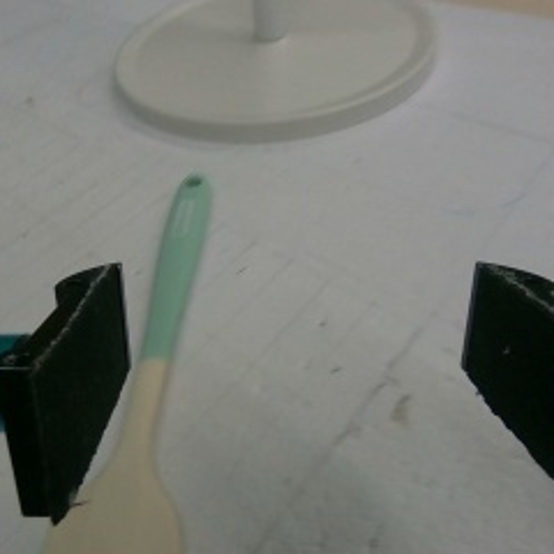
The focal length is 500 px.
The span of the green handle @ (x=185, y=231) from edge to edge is 15 mm.
